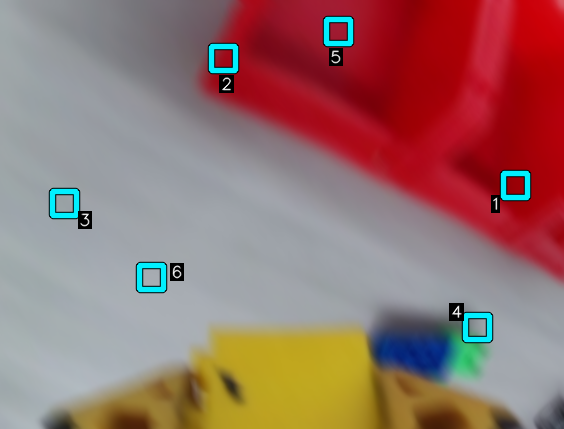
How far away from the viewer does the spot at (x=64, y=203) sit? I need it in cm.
The camera is 19.3 centimetres from the spot at (x=64, y=203).

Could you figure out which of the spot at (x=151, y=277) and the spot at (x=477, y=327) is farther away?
The spot at (x=477, y=327) is further.

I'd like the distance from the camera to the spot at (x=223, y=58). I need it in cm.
Roughly 17.0 centimetres.

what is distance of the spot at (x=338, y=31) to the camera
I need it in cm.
I'd estimate 23.3 centimetres.

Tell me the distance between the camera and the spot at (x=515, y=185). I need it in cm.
26.6 centimetres from the camera.

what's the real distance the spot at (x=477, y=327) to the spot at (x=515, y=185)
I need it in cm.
The distance is about 12.8 centimetres.

